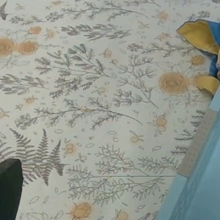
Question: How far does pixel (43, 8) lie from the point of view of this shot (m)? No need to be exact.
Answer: About 0.61 meters.

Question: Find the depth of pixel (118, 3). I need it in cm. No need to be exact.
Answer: Approximately 60 centimeters.

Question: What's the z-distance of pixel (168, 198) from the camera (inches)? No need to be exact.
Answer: 12 inches or so.

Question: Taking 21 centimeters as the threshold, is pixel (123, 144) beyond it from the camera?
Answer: yep

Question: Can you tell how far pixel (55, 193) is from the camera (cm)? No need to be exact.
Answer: Depth: 41 centimeters.

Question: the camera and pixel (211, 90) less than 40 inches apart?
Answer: yep

